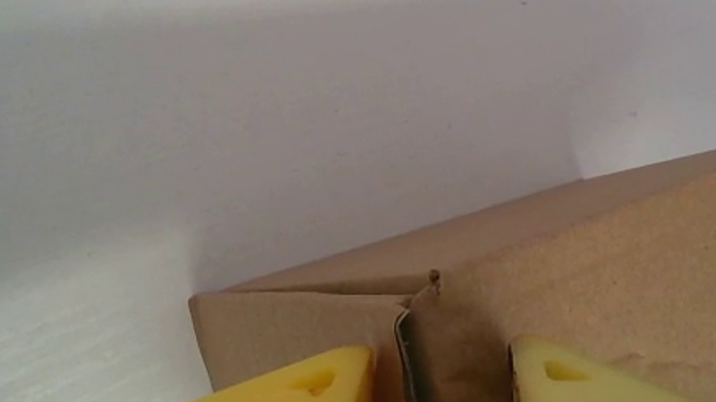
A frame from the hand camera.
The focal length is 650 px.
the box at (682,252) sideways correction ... 0.047 m right
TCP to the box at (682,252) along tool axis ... 0.036 m
